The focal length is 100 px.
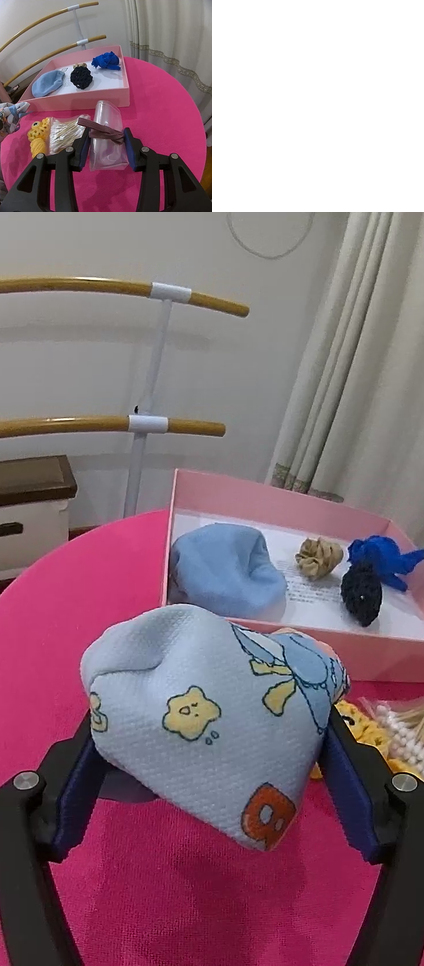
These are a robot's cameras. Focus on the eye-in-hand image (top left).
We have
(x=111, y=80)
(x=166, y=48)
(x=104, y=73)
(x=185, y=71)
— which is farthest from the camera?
(x=166, y=48)

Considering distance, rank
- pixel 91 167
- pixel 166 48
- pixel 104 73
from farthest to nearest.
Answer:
pixel 166 48
pixel 104 73
pixel 91 167

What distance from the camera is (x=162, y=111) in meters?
0.151

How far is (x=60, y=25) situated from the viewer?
0.814 meters

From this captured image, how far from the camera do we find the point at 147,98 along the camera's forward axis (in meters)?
0.174

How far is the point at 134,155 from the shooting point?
0.070m

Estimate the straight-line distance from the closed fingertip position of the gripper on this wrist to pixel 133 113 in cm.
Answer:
5.6

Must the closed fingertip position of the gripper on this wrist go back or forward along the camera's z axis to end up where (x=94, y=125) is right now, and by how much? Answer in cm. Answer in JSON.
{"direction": "back", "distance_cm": 3.4}

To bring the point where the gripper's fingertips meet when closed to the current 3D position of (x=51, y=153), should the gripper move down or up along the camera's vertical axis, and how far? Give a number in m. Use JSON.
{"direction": "down", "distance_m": 0.031}

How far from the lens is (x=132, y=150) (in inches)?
2.98

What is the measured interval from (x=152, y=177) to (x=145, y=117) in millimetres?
113

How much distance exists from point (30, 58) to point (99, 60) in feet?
4.345

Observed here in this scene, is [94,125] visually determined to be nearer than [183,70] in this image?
Yes

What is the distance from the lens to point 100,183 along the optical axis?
9.9 cm

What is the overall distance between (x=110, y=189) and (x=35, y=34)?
1458 mm

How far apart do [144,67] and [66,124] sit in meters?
0.231

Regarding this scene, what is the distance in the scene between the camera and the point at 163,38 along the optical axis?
2.216 feet

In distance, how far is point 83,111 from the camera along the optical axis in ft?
0.584

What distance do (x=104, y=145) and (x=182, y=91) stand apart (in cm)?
19.6

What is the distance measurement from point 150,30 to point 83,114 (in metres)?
1.046

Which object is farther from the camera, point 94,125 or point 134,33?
point 134,33

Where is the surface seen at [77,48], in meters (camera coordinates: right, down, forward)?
(-0.370, -0.733, 1.104)

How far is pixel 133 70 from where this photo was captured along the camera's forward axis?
0.790 ft

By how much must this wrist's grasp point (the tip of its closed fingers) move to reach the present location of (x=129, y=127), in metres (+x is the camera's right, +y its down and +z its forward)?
(0.033, -0.004, 0.015)

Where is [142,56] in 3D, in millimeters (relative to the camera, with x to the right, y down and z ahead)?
(447, -605, 1055)

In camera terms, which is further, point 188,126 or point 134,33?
point 134,33

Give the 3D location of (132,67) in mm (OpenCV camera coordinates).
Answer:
(71, -105, 251)
